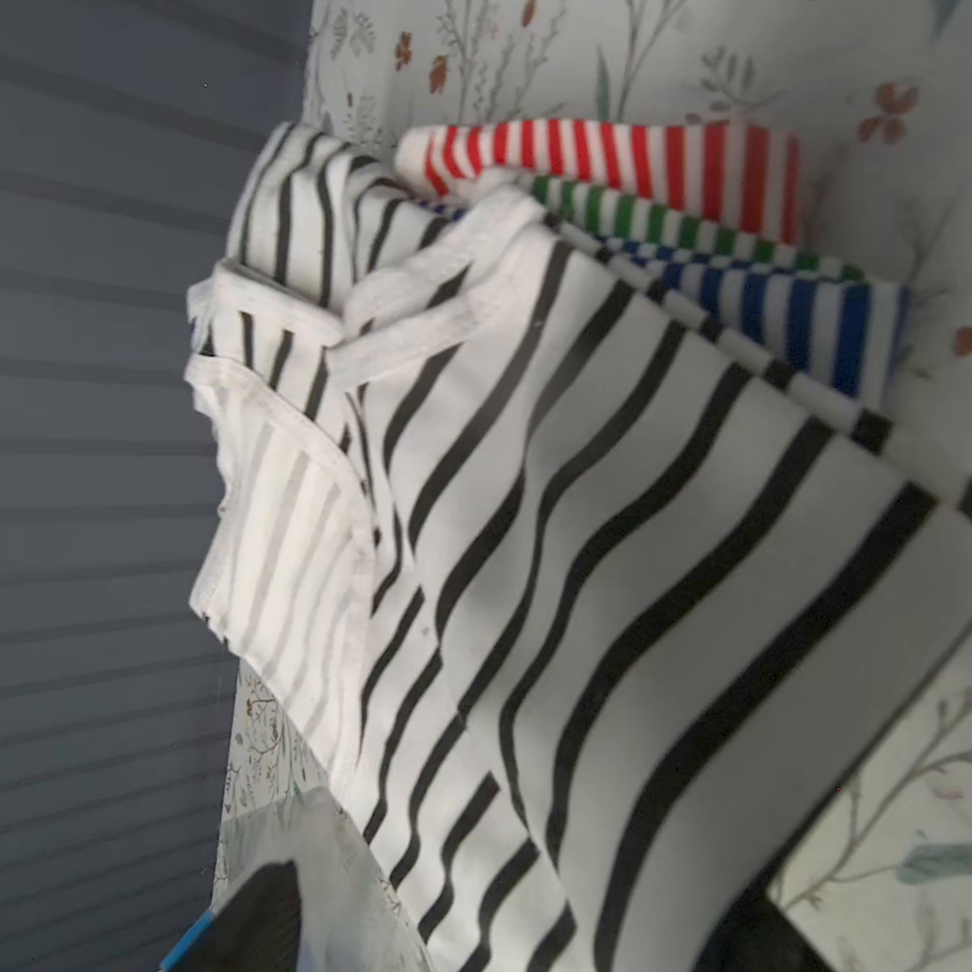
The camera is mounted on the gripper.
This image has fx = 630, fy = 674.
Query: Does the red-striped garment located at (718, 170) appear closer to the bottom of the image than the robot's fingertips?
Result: no
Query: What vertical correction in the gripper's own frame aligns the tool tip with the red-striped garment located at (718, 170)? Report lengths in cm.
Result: 9.4 cm up
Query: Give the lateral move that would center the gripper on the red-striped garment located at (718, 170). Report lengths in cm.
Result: 4.8 cm right
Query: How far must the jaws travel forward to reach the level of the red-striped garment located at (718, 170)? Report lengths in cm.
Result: ~10.5 cm
